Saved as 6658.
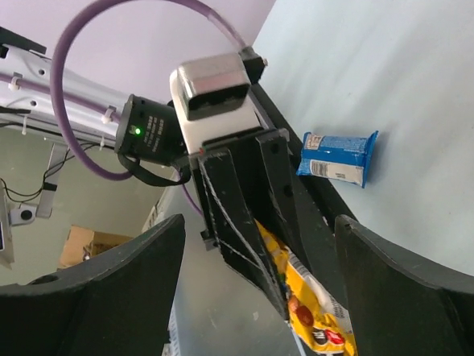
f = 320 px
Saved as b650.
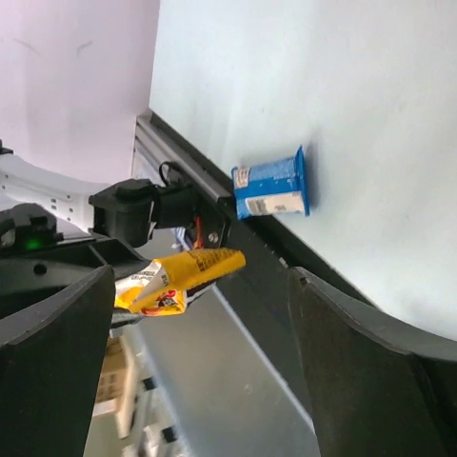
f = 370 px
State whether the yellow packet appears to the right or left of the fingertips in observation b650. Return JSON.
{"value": "left"}
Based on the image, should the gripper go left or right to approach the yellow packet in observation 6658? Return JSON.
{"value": "right"}
